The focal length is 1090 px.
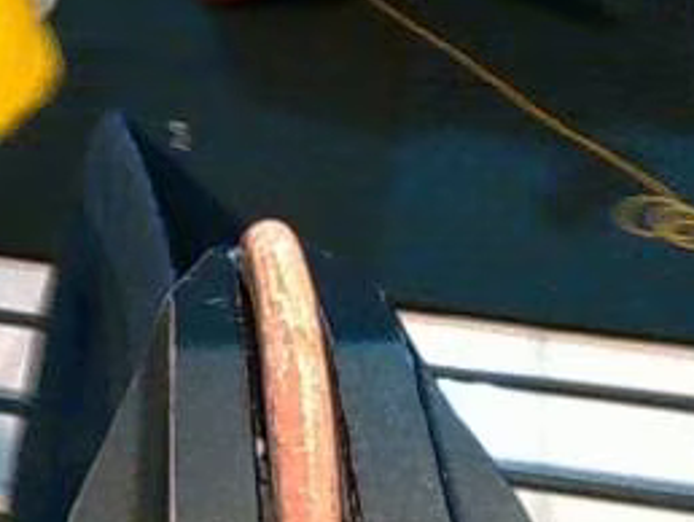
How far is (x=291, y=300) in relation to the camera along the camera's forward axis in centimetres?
9.0

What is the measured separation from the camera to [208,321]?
3.54 inches

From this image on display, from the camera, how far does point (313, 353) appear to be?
8.6 cm

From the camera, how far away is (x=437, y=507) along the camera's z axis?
0.260ft

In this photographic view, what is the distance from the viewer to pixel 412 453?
0.08 m
